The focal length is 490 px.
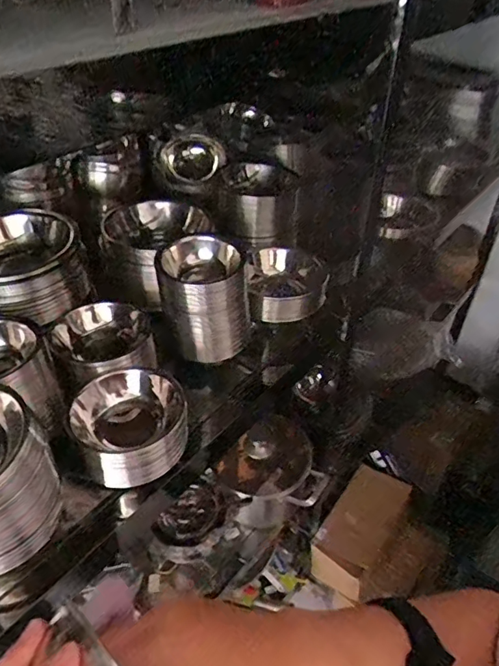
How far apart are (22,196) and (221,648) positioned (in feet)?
2.393

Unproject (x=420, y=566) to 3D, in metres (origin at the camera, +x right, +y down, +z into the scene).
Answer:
(0.482, 0.656, 1.392)

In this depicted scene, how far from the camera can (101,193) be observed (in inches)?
34.69

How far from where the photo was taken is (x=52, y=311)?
0.716 meters

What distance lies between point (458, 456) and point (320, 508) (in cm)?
42.4

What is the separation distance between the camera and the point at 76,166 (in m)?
0.848

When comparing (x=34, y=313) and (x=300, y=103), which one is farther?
(x=300, y=103)

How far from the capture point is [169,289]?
26.01 inches

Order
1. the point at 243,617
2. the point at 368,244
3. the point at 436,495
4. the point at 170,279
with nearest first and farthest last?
the point at 243,617 < the point at 170,279 < the point at 368,244 < the point at 436,495

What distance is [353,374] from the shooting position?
1392 mm

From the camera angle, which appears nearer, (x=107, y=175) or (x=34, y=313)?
(x=34, y=313)

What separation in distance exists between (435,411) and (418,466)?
212mm

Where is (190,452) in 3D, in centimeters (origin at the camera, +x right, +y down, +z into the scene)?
(-12.1, 24.2, 100.3)

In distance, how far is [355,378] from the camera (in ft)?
4.585

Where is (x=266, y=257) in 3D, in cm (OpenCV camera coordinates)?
(2.8, -12.9, 84.0)

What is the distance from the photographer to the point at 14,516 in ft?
1.589

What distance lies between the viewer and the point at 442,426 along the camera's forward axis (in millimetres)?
1354

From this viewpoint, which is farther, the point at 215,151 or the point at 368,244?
the point at 368,244

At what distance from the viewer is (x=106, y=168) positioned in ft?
2.871

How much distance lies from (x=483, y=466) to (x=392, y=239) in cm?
72.3

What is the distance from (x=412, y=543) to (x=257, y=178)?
1.113 metres

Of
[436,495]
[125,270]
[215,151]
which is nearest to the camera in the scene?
[125,270]

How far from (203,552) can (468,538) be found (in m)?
0.861
